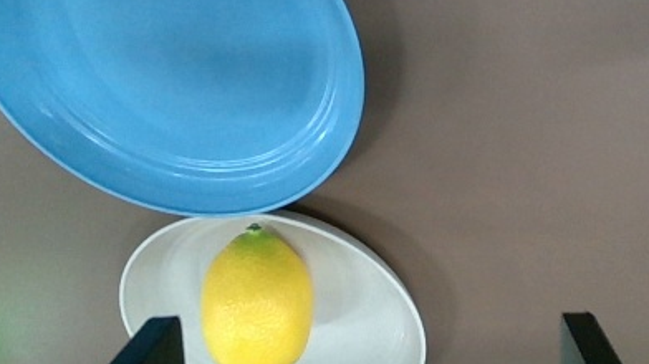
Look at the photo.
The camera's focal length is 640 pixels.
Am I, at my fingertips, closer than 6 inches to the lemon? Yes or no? No.
